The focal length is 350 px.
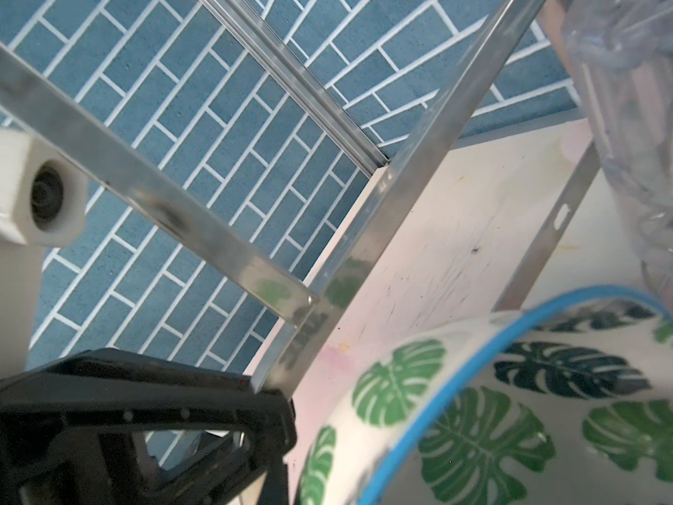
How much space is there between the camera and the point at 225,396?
0.099 meters

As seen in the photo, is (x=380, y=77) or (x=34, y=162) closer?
(x=34, y=162)

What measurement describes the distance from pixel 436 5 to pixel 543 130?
5.70 inches

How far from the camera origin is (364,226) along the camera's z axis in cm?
11.6

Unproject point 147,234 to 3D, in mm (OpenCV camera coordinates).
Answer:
(-274, -23, 475)

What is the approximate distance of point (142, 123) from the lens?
0.466 m

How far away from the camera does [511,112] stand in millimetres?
399

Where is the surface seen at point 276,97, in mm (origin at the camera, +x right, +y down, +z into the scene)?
(-97, -223, 550)

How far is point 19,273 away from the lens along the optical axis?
0.360 feet

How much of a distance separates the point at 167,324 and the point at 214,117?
297 mm

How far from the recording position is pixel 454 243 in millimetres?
333

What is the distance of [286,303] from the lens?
10.9cm

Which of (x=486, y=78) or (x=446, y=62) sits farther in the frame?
(x=446, y=62)

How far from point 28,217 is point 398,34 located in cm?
39.9

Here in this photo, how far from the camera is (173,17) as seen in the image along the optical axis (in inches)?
18.78

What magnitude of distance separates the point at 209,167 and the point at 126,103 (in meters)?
0.130

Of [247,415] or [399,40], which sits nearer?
[247,415]

